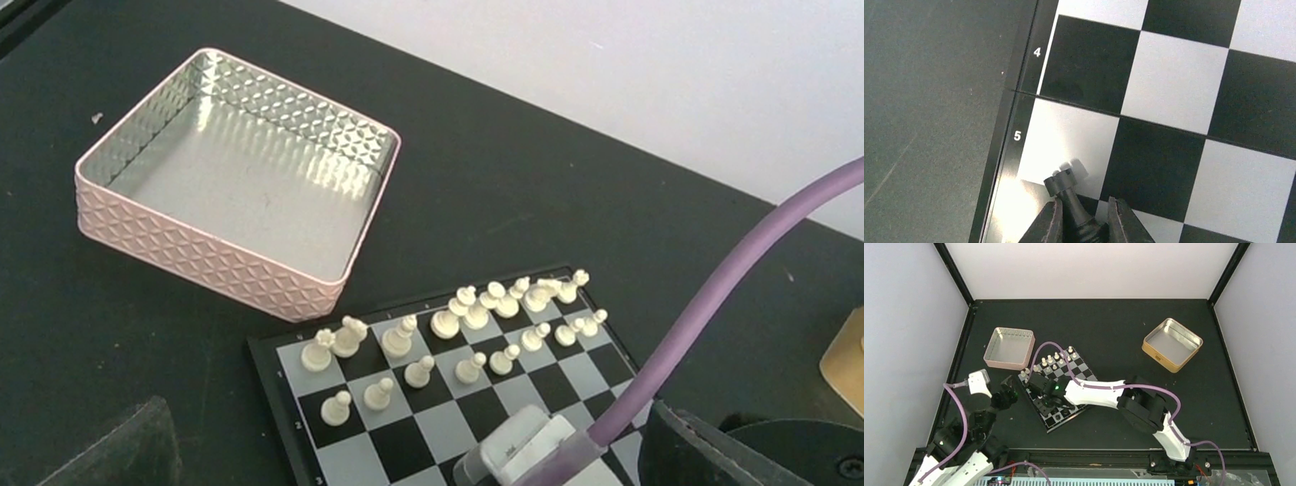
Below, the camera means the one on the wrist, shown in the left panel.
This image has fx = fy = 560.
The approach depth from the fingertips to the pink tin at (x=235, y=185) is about 32.2 cm.
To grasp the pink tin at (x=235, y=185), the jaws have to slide left.
